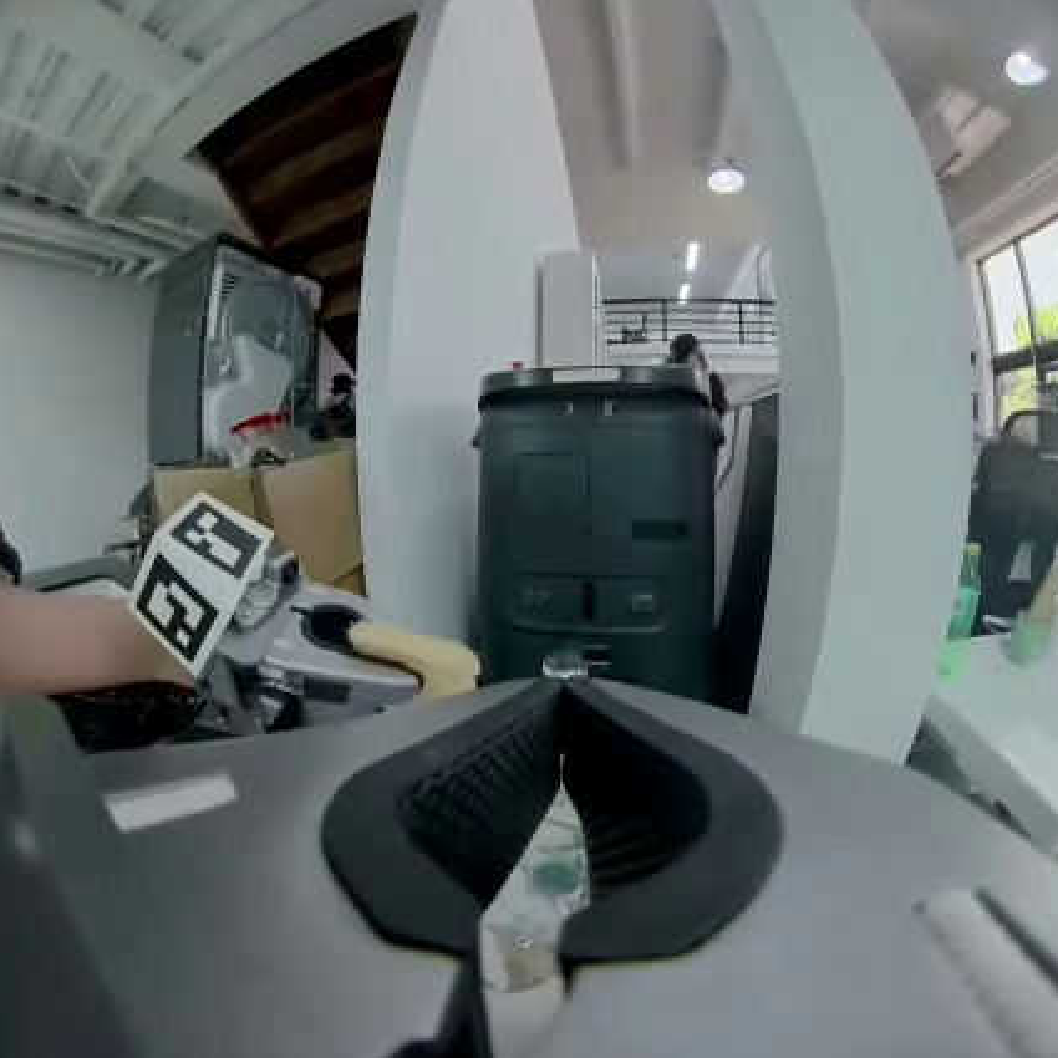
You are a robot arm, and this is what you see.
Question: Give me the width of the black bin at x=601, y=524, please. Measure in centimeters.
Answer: About 52.2 centimeters across.

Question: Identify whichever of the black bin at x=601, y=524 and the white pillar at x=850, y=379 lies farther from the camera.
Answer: I think the black bin.

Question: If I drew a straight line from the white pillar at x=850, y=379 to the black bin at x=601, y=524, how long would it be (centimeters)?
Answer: I'd say 51.4 centimeters.

